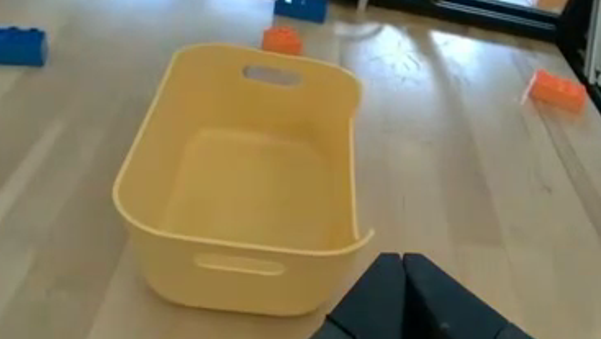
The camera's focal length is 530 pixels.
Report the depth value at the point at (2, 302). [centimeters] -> Maybe 32.4 cm.
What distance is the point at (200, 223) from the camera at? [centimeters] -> Looks like 39.2 cm.
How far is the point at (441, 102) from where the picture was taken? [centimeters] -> 58.5 cm from the camera.
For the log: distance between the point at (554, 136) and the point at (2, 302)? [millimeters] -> 534 mm
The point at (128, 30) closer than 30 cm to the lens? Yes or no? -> No
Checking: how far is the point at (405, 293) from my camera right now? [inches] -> That's 3.2 in.
